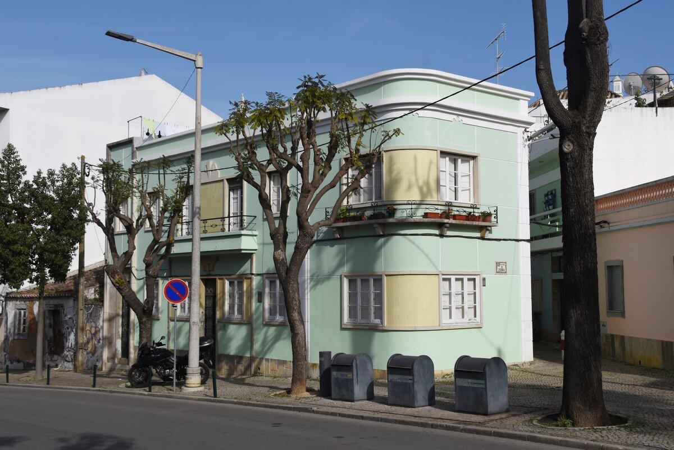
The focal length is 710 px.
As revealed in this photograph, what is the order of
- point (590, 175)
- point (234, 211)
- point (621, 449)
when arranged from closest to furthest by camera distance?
1. point (621, 449)
2. point (590, 175)
3. point (234, 211)

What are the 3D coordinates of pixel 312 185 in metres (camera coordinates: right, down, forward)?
(-0.53, -0.82, 15.03)

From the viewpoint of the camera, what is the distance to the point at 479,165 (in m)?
18.2

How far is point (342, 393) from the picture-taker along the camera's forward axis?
13859 mm

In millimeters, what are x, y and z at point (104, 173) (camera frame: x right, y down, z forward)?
(-6687, -1476, 20453)

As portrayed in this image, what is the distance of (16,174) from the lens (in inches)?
916

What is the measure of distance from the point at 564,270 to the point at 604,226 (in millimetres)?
9287

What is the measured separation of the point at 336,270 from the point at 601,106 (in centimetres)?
924

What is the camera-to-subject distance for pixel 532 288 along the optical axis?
26484 millimetres

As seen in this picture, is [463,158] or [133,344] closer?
[463,158]

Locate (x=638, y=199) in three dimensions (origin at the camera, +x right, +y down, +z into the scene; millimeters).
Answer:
(7579, -642, 17875)

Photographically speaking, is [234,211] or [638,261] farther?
[234,211]

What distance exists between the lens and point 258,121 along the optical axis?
50.2 feet

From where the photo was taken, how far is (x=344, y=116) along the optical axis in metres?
15.2

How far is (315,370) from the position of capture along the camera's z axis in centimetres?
1877

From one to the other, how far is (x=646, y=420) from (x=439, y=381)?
255 inches

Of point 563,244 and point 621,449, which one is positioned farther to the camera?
point 563,244

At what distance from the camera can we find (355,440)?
10258mm

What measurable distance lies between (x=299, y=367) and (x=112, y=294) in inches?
551

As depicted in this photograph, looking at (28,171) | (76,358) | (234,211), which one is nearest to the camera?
(234,211)

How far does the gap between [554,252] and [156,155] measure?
46.6ft

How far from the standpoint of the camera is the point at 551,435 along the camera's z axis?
32.2 feet

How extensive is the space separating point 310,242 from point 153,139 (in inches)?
478
